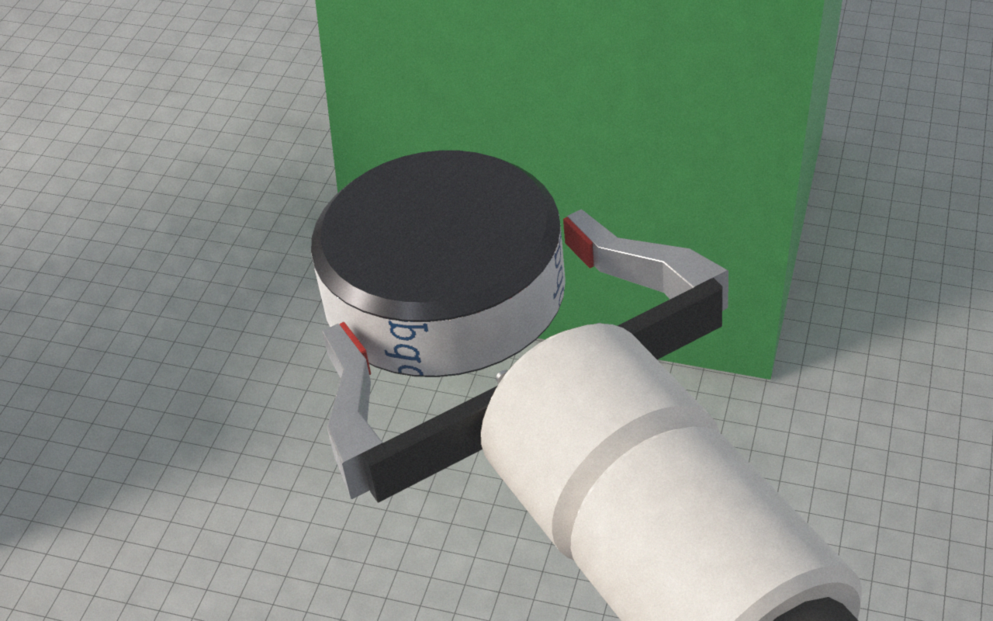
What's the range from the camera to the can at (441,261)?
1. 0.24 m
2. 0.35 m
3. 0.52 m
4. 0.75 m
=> 3.
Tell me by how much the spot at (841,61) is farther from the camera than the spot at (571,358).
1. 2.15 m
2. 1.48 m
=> 2.
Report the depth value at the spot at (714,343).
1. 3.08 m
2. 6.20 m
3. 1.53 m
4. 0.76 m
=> 3.
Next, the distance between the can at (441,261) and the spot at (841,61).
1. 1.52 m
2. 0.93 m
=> 1.
